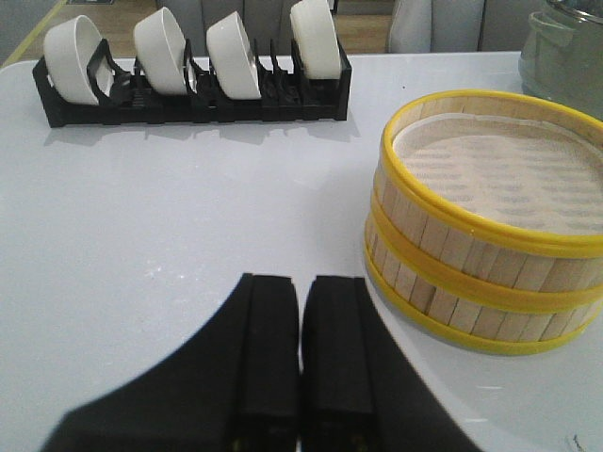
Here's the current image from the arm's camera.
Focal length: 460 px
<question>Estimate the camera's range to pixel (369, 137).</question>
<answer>63.2 centimeters</answer>
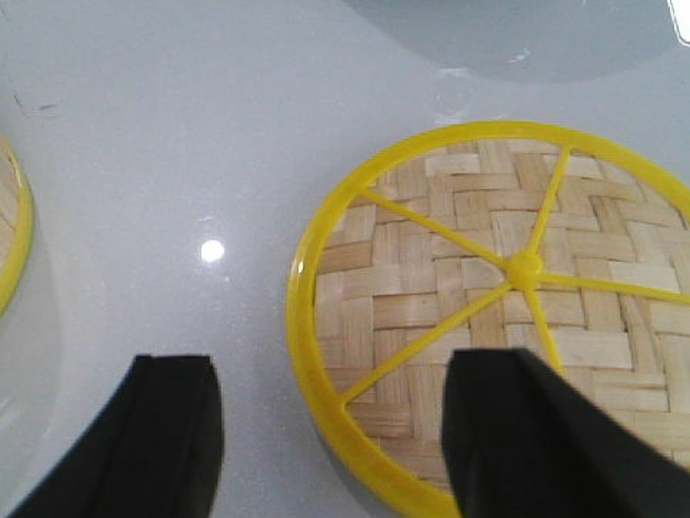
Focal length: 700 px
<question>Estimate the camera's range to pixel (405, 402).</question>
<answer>31.7 centimeters</answer>
